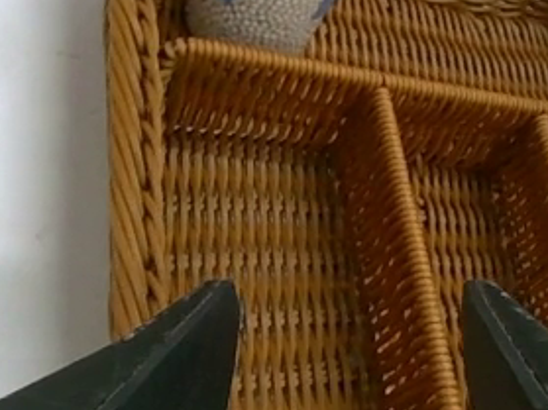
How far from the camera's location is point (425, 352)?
26.4 centimetres

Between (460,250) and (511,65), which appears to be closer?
(460,250)

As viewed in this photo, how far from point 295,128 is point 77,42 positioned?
0.10 meters

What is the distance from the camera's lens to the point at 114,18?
0.932ft

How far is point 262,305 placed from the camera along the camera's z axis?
0.30 m

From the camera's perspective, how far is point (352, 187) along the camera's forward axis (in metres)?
0.33

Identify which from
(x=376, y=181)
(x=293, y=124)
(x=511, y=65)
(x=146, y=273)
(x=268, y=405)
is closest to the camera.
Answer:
(x=146, y=273)

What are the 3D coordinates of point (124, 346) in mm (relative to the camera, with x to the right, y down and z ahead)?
(-20, 20, 110)

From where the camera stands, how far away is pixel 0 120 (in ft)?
1.04

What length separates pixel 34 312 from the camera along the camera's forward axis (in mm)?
283

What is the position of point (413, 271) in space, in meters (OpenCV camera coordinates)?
(0.051, 0.024, 0.274)

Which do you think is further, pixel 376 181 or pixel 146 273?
pixel 376 181

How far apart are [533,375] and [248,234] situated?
0.23 meters

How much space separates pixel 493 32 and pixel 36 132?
26.1 cm

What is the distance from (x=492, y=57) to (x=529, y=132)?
9.6 cm

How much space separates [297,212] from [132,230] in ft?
0.34

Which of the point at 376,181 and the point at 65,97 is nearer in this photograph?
the point at 376,181

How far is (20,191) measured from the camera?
305mm

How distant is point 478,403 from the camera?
0.13m

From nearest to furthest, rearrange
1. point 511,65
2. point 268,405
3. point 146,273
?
point 146,273, point 268,405, point 511,65

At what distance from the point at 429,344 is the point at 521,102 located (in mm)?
132

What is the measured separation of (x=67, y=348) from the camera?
280 millimetres

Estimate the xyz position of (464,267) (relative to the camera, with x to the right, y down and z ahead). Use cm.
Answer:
(8.8, 2.9, 34.6)
